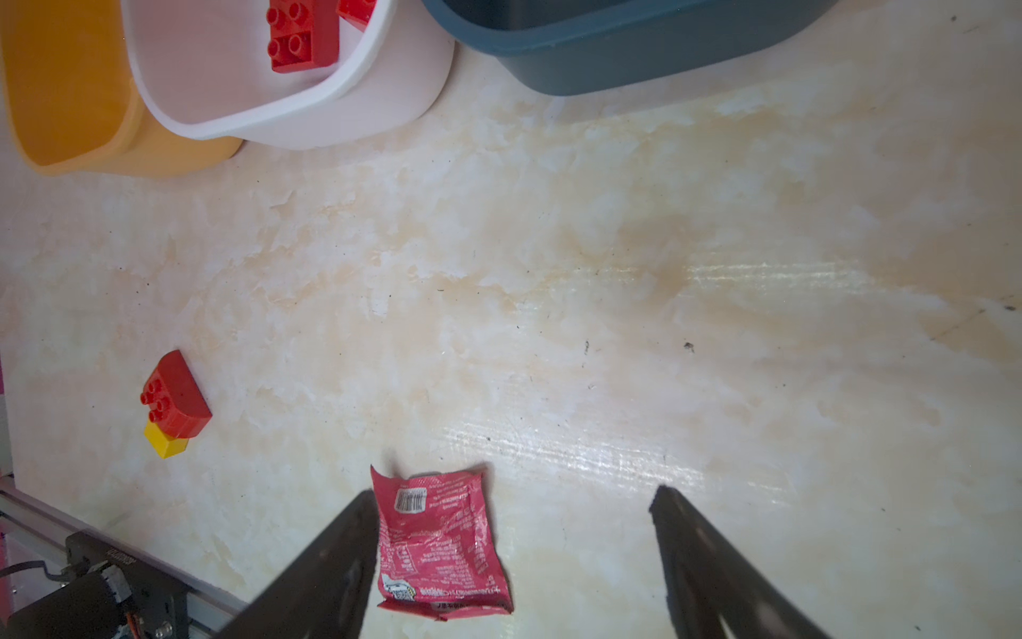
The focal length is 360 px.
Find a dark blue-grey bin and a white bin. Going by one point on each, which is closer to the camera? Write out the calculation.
Dark blue-grey bin: pixel (573, 47), depth: about 11.0 cm
White bin: pixel (211, 87), depth: about 20.3 cm
Comparison: 11.0 < 20.3
Closer to the camera: dark blue-grey bin
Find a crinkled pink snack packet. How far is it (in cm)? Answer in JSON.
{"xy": [442, 575], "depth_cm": 20.0}
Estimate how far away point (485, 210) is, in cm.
19.1
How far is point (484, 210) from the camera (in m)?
0.191
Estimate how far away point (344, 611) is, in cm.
7.9
